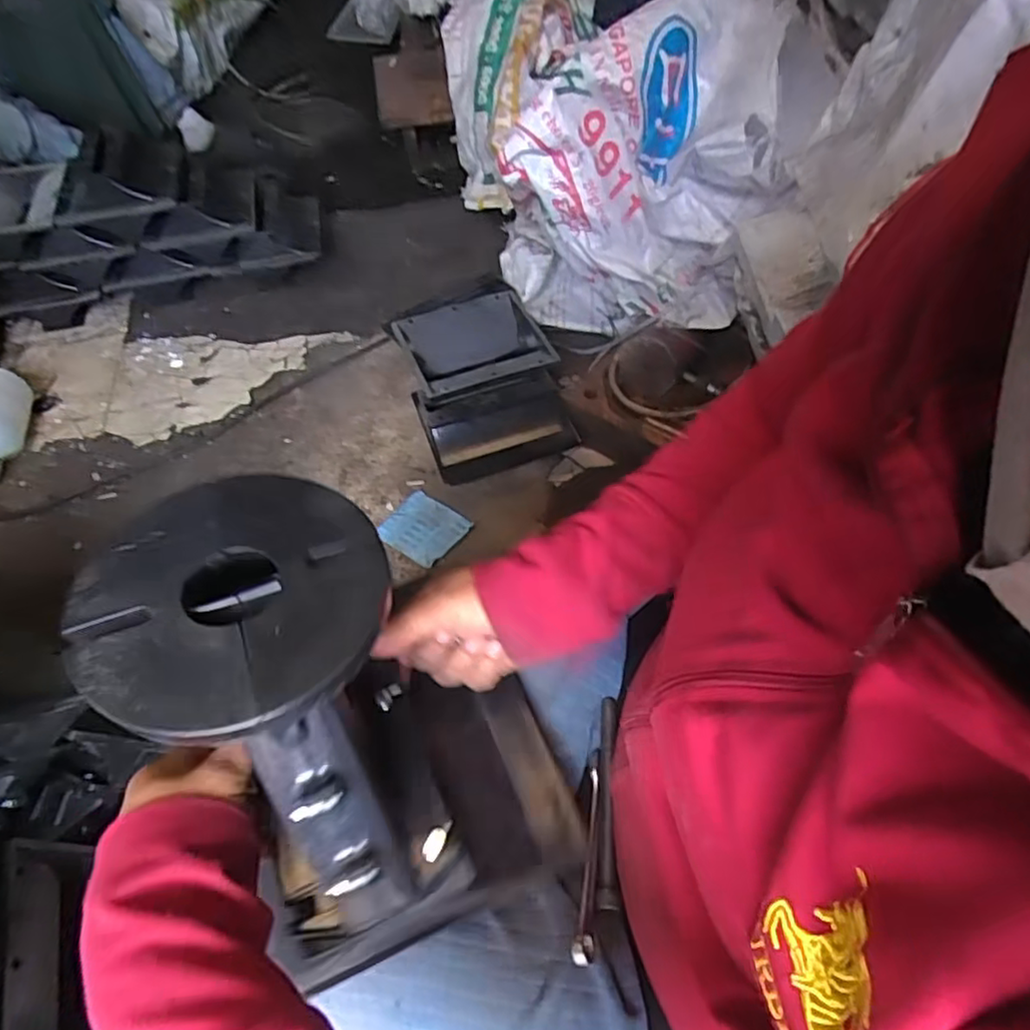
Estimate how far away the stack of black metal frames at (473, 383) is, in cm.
115.7
